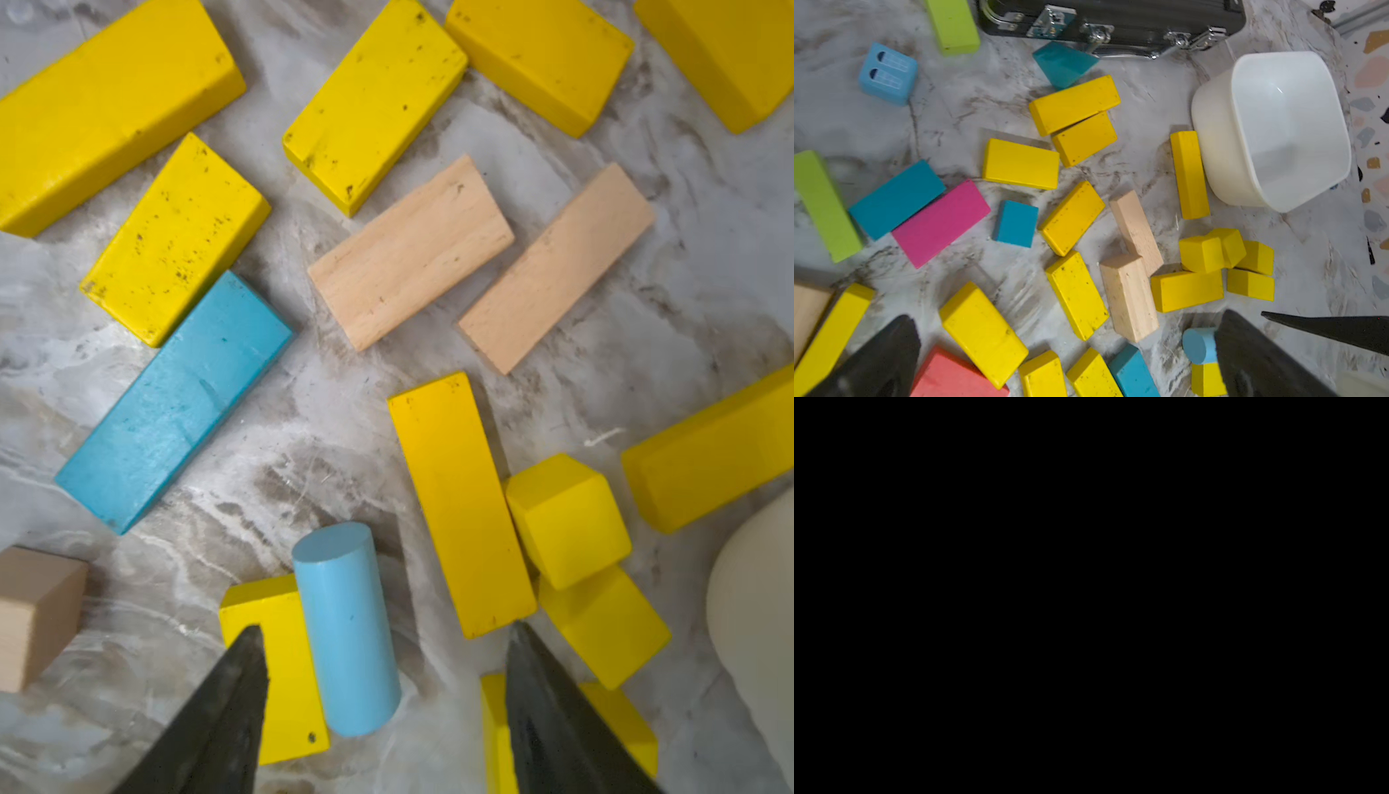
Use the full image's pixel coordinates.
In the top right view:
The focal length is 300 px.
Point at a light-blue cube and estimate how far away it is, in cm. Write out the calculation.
Location: (887, 73)
Endpoints: (879, 97), (897, 52)
Apparent size = √((897 - 879)² + (97 - 52)²) = 48 px
Actual size ≈ 3.1 cm
Depth = focal length × actual size / apparent size = 300 × 3.1 / 48 = 19.4 cm
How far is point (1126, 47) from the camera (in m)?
0.314
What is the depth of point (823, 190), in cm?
16.7
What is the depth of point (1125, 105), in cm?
31.9
